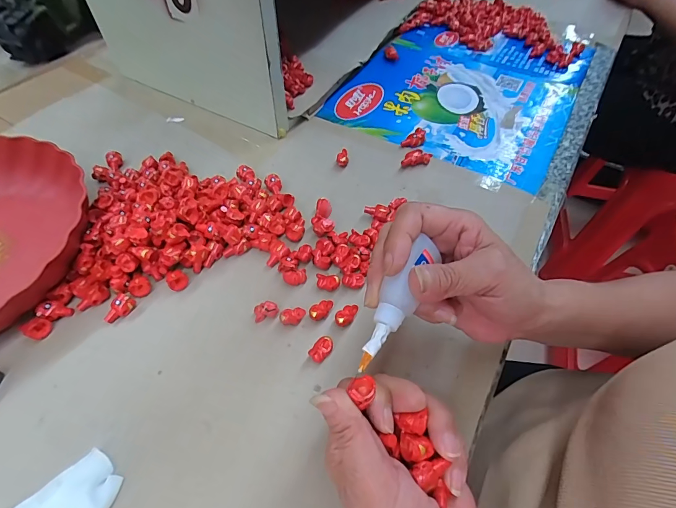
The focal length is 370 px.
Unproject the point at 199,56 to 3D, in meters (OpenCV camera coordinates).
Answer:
(-0.165, -0.235, 0.442)

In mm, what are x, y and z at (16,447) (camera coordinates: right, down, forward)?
(-222, 133, 256)

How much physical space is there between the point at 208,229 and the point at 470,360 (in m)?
0.255

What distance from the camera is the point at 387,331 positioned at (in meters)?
0.220

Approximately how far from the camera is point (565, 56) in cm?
57.9

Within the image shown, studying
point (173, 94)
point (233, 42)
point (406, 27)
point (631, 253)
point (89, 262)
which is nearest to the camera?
point (89, 262)

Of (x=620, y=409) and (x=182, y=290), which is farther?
(x=182, y=290)

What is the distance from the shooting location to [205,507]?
0.236 metres

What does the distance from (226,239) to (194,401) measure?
0.141m

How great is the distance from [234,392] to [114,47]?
510 mm

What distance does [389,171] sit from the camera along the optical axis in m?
0.428

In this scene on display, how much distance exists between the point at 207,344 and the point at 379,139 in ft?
1.021

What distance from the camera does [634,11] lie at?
2.444 ft

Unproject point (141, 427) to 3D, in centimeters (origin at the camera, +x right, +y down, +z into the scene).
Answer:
(-13.9, 12.3, 26.3)

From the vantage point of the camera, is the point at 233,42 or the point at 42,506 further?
the point at 233,42

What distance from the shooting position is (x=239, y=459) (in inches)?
10.00

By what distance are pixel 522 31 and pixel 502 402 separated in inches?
24.10

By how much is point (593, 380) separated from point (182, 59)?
1.871 ft

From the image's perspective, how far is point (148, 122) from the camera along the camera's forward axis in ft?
1.560

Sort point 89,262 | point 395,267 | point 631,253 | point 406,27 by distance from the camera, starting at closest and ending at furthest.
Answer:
1. point 395,267
2. point 89,262
3. point 406,27
4. point 631,253

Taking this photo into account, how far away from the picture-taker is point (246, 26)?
376 millimetres

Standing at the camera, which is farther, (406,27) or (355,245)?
(406,27)

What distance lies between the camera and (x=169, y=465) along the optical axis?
250mm
